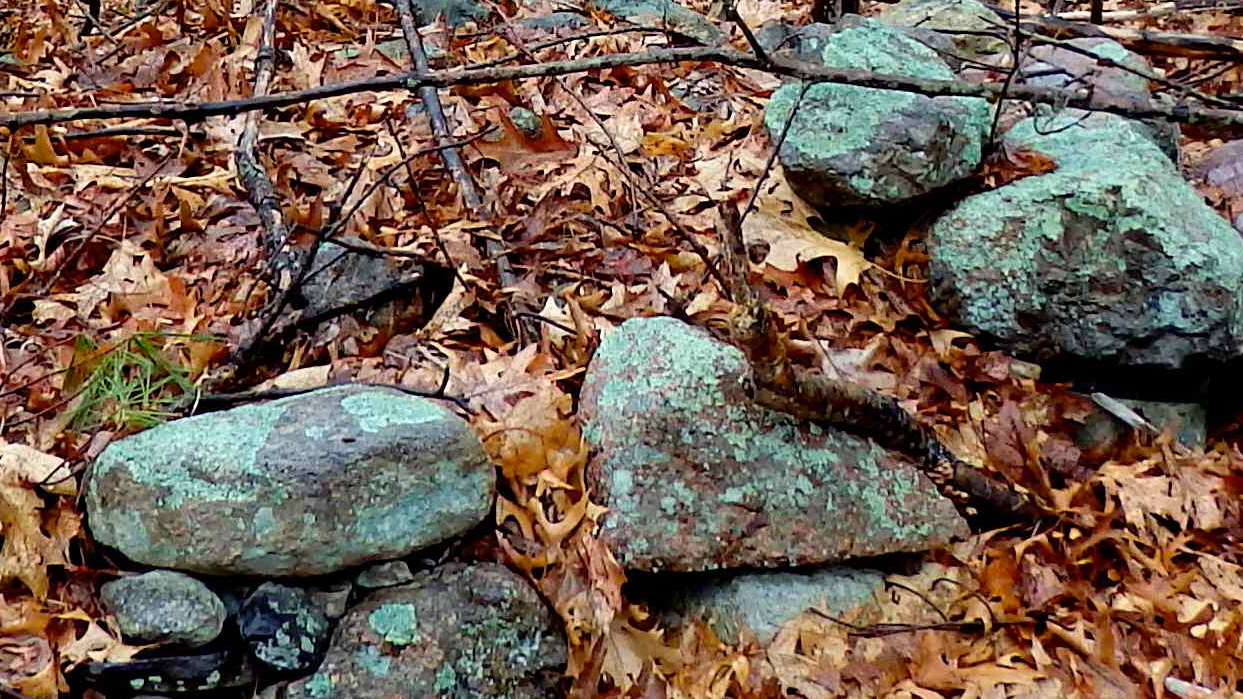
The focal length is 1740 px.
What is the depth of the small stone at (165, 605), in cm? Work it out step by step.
Edges: (101, 601), (230, 613)
Physical size ≈ 28.4 cm
Apparent size = √((230 − 101)² + (613 − 601)²) = 130 px
Distance from the camera = focal length × physical size / apparent size = 1740 × 28.4 / 130 = 380.1 cm
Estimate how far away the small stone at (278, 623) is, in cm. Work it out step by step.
Edges: (279, 582), (279, 679)
Physical size ≈ 21.1 cm
Apparent size = 679 − 582 = 97 px
Distance from the camera = focal length × physical size / apparent size = 1740 × 21.1 / 97 = 378.5 cm
